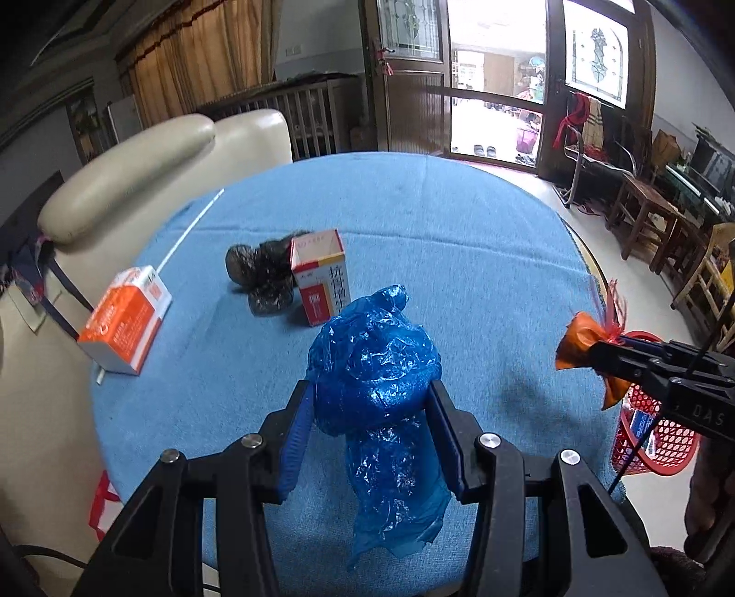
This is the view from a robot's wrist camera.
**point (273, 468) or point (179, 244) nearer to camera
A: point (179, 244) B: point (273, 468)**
B: point (273, 468)

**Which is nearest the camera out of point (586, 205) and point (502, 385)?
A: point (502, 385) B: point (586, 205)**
A: point (502, 385)

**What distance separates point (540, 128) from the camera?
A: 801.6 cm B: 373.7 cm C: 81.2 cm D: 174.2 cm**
D: 174.2 cm

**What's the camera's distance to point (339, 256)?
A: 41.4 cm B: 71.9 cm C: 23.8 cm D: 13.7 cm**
C: 23.8 cm

